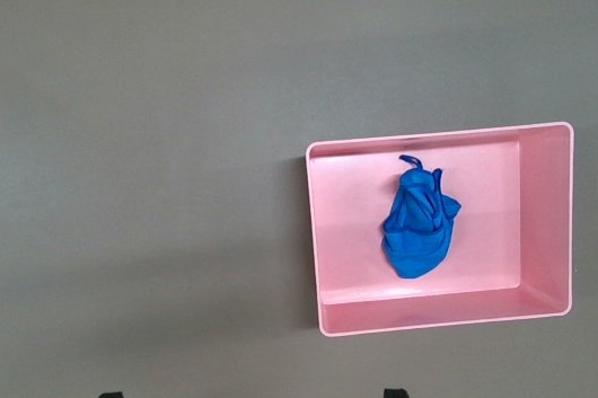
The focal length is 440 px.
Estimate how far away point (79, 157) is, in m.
0.612
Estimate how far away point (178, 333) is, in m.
0.654
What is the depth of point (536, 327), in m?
0.658
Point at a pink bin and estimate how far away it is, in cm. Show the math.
Position in the image: (548, 227)
Opposite edges: (313, 240), (571, 219)
Span in the image = sqrt((571 - 313)^2 + (240 - 219)^2) = 259 px
Physical span: about 33.4 cm
Depth = focal length * physical span / span in the image = 440 * 33.4 / 259 = 56.7 cm
